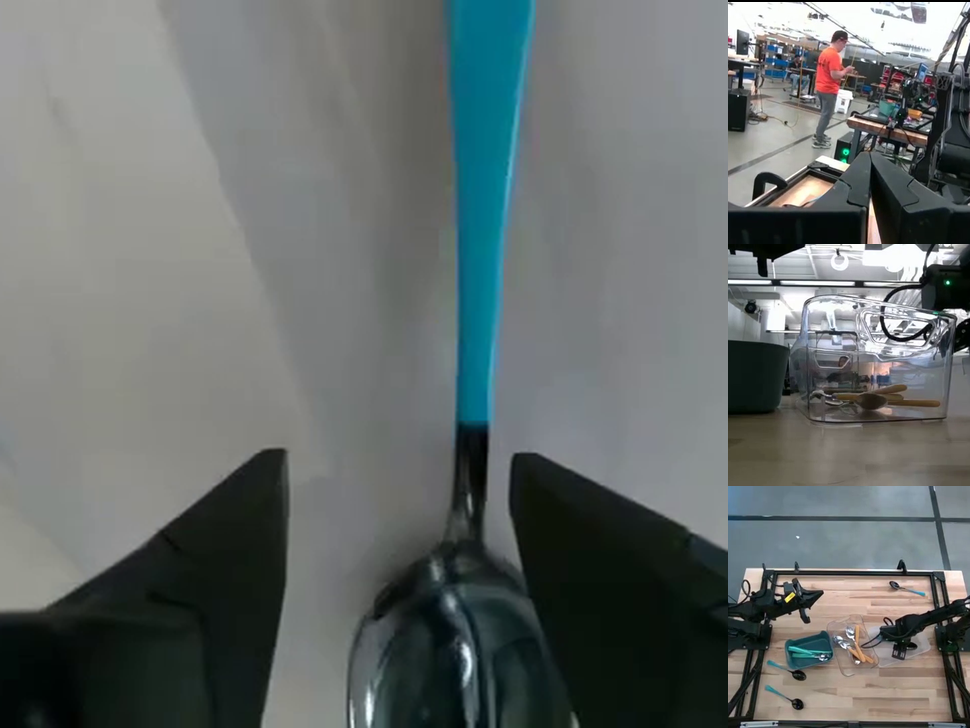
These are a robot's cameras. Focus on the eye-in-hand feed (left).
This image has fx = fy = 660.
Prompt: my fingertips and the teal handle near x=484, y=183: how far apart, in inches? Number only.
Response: 1.9

